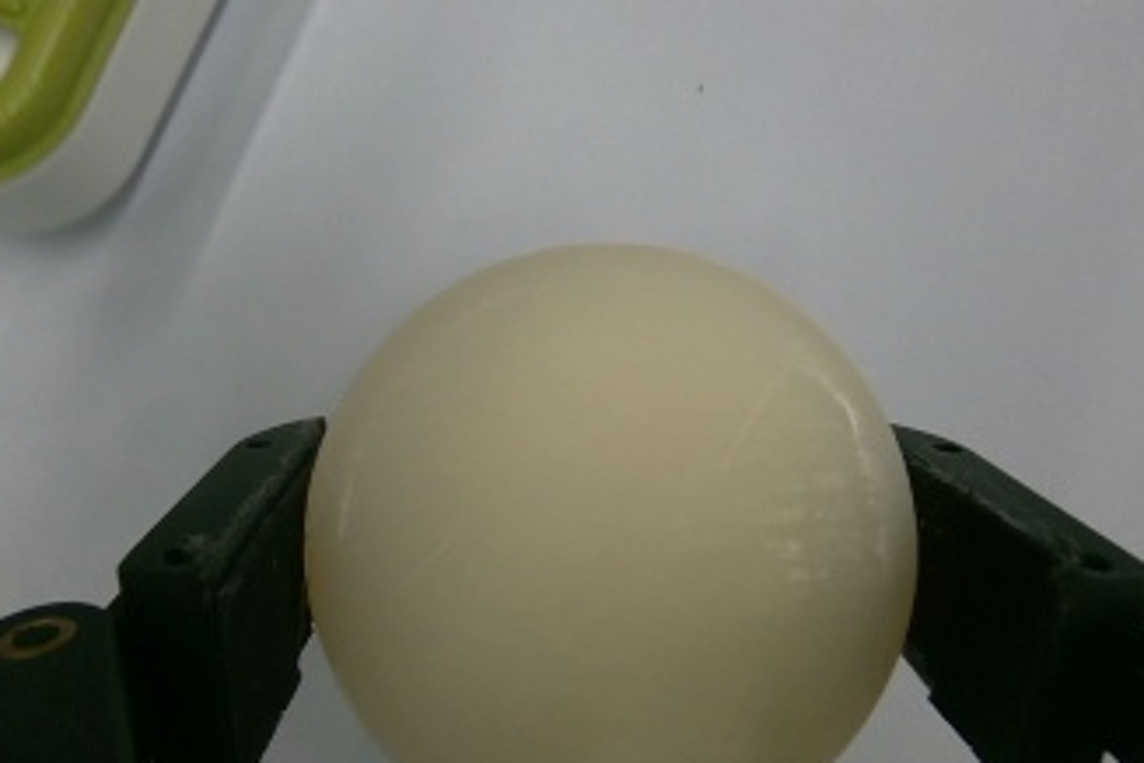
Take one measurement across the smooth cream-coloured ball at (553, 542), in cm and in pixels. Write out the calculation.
True span ≈ 6.3 cm
Opposite edges: (309, 542), (914, 542)
Span in pixels = 914 - 309 = 605 px
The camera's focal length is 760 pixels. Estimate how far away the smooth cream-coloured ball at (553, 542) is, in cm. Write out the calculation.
Depth = focal length · true span / span in pixels = 760 · 6.3 / 605 = 7.9 cm
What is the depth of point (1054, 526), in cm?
7.1
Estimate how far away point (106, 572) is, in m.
0.14
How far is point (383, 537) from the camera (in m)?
0.08
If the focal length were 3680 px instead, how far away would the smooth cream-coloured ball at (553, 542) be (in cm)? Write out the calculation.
Depth = focal length · true span / span in pixels = 3680 · 6.3 / 605 = 38.3 cm
